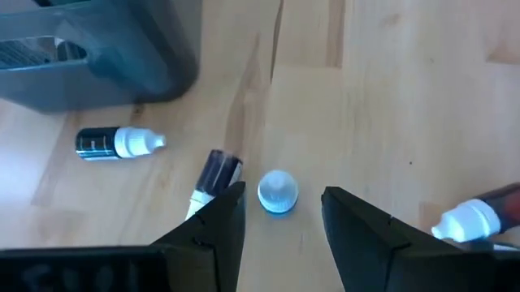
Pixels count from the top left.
- If the bottle seen at (110, 143) slides left in the image, does the sideways gap between it and the white cap seen at (470, 222) get smaller?
A: yes
B: no
- B
- Would pushing the white cap seen at (470, 222) toward the gripper mean moving it rightward in the camera's view?
A: yes
B: no
- B
- Because of the bottle seen at (110, 143), which side of the frame is the risky lane, right or left?
A: left
B: right
- A
